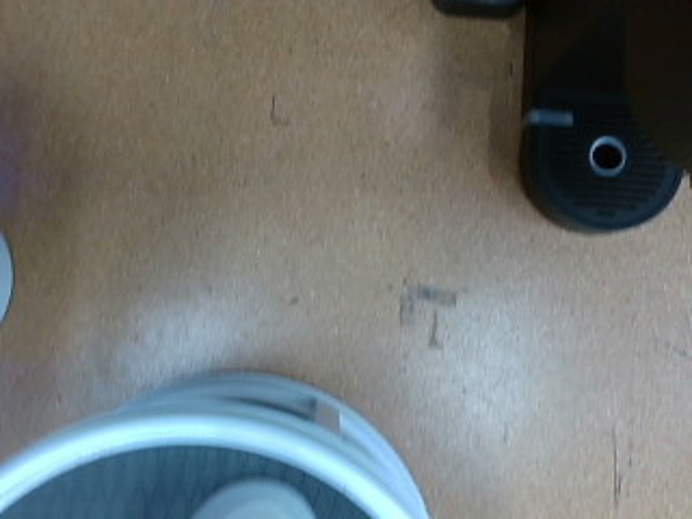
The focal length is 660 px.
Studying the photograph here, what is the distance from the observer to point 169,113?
528 mm

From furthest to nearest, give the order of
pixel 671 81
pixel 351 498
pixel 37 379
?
1. pixel 37 379
2. pixel 351 498
3. pixel 671 81

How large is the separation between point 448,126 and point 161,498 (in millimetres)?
349

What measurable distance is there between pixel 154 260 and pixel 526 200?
29.8cm

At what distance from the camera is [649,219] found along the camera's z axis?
1.651ft

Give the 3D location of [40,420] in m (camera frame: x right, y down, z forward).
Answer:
(-0.239, 0.122, 0.504)

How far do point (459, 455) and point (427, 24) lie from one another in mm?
344

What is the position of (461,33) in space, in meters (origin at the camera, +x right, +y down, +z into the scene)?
(0.085, -0.183, 0.541)

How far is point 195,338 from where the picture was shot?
0.514 m

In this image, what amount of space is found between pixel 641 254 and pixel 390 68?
0.250 m

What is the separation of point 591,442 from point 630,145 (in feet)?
0.755

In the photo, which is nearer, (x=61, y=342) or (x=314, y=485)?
(x=314, y=485)

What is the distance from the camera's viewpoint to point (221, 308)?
516 millimetres

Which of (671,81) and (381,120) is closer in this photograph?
(671,81)

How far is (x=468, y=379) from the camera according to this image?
1.701ft

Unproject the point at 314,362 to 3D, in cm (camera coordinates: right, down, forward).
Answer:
(-3.3, 8.1, 51.5)

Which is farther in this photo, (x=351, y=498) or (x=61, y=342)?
(x=61, y=342)

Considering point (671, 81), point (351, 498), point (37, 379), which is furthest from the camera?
point (37, 379)

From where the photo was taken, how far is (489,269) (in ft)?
1.726

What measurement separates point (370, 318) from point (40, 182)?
0.914ft

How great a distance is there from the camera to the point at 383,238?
52.5 centimetres

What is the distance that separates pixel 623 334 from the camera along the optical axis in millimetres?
525

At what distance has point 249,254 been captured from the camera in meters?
0.521
